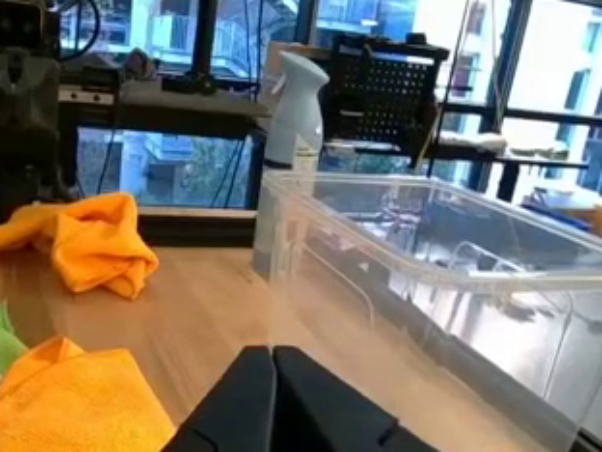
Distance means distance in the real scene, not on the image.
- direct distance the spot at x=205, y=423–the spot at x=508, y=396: 14.4 inches
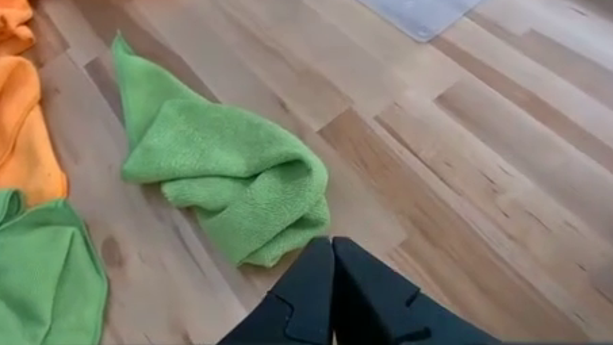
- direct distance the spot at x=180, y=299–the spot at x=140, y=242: 2.5 inches
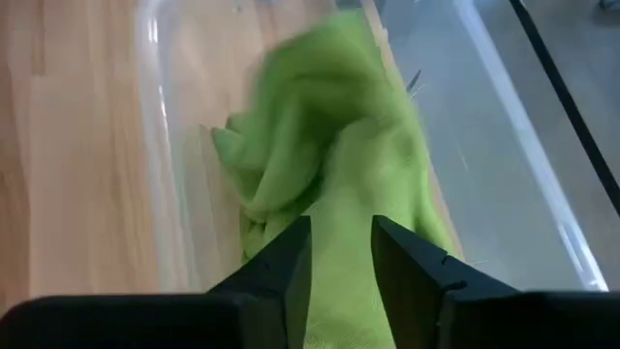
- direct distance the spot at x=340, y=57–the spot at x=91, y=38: 12.0 inches
